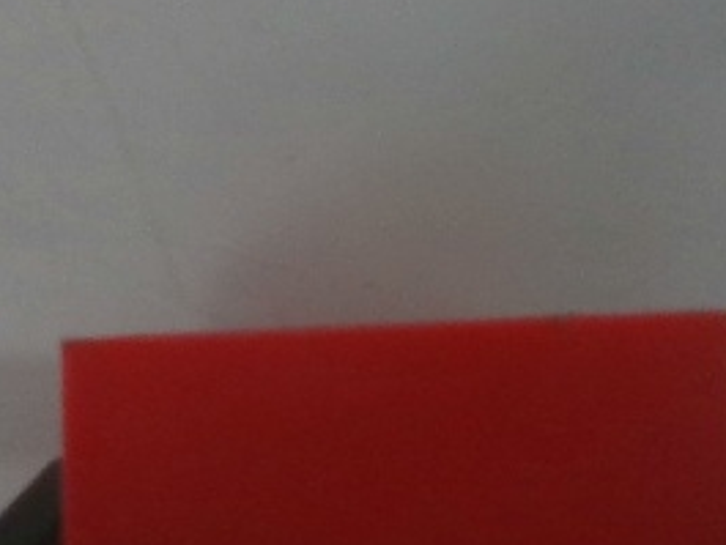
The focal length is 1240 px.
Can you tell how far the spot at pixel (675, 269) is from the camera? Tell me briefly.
From the lens, the spot at pixel (675, 269) is about 167mm away.
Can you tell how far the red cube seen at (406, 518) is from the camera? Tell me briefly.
From the lens, the red cube seen at (406, 518) is about 98mm away.
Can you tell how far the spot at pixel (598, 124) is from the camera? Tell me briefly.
From the lens, the spot at pixel (598, 124) is about 167mm away.
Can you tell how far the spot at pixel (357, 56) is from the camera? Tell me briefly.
From the lens, the spot at pixel (357, 56) is about 161mm away.
